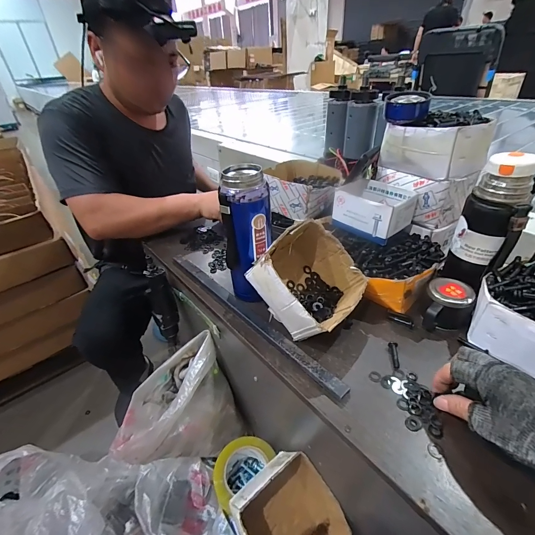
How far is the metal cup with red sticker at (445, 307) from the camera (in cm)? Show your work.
Edges: (427, 293), (475, 293)
Real span ≈ 7.3 cm
Span in pixels = 475 - 427 = 48 px
Focal length ≈ 290 px
Depth = focal length × real span / span in pixels = 290 × 7.3 / 48 = 44.1 cm
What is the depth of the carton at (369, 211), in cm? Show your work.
Edges: (333, 199), (411, 222)
Real span ≈ 14.6 cm
Span in pixels = √((411 - 333)² + (222 - 199)²) = 81 px
Depth = focal length × real span / span in pixels = 290 × 14.6 / 81 = 52.3 cm
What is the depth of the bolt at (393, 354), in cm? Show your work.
Edges: (392, 341), (395, 371)
Real span ≈ 4.1 cm
Span in pixels = √((395 - 392)² + (371 - 341)²) = 30 px
Depth = focal length × real span / span in pixels = 290 × 4.1 / 30 = 39.6 cm
